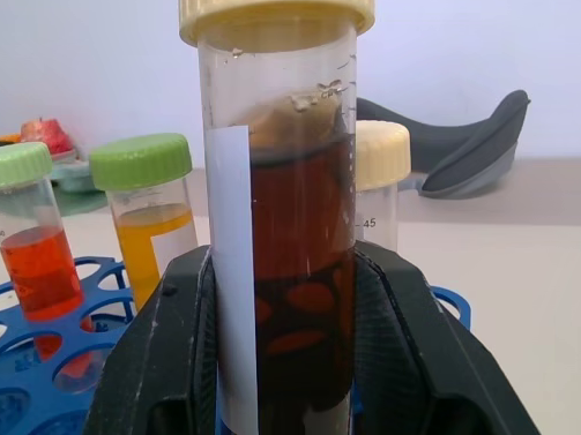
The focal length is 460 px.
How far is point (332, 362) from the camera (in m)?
0.079
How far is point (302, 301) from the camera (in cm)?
7.4
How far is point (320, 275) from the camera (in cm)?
7.4
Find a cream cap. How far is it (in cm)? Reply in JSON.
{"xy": [381, 142], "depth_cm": 11.9}
